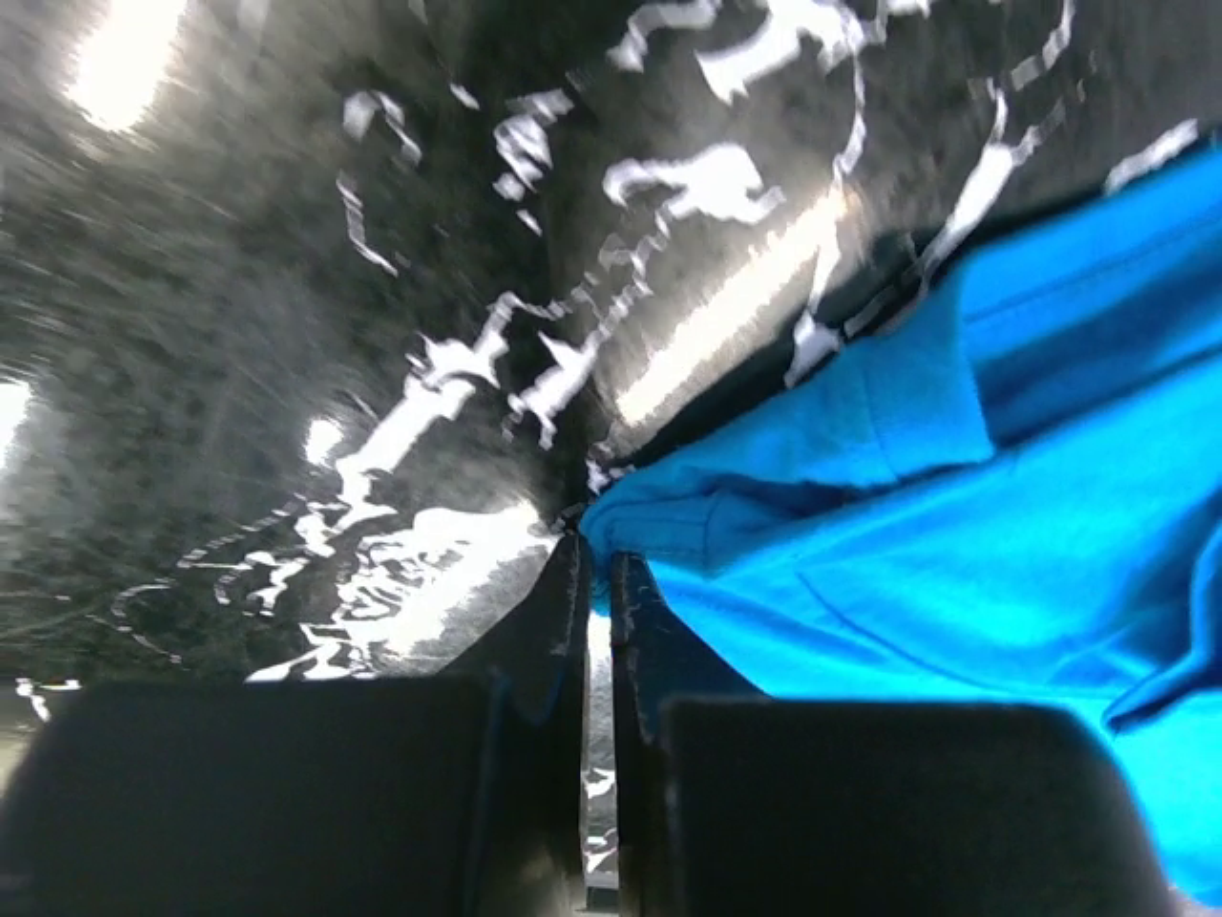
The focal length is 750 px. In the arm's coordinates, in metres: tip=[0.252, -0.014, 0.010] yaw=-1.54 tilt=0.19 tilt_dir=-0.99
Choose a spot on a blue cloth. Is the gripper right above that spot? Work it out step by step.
Blue cloth: pixel (974, 514)
Going straight down, the gripper lands at: (604, 561)
Error right in the image ~ 0.073 m
Error up in the image ~ 0.009 m
Image right, in the arm's axes = (cos(yaw), sin(yaw)) = (cos(-1.54), sin(-1.54)) = (0.031, -1.000)
Image up, in the arm's axes = (-sin(yaw), cos(yaw)) = (1.000, 0.031)
Move = error right * image right + error up * image up = 0.073 * (0.031, -1.000) + 0.009 * (1.000, 0.031) = (0.011, -0.073) m
Goal = tip + move = (0.252, -0.014) + (0.011, -0.073) = (0.263, -0.087) m
Distance to move = sqrt(0.011**2 + (-0.073)**2) = 0.074 m
Lined up (within 0.02 m)? 0.074 >= 0.02, so no
